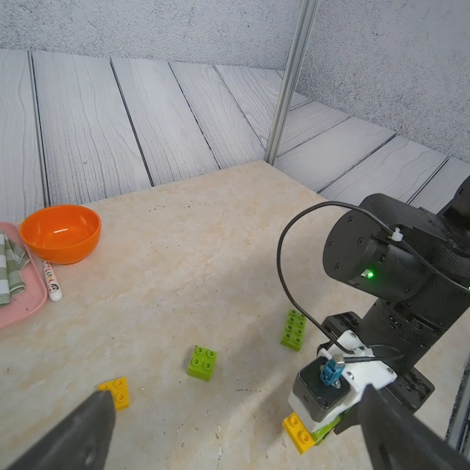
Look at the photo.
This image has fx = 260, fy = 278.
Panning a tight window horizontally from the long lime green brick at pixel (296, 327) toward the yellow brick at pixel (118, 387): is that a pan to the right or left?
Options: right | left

left

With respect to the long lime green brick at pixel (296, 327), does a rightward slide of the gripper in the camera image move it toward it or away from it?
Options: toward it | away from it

toward it

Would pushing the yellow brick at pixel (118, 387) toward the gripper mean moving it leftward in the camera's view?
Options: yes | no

no

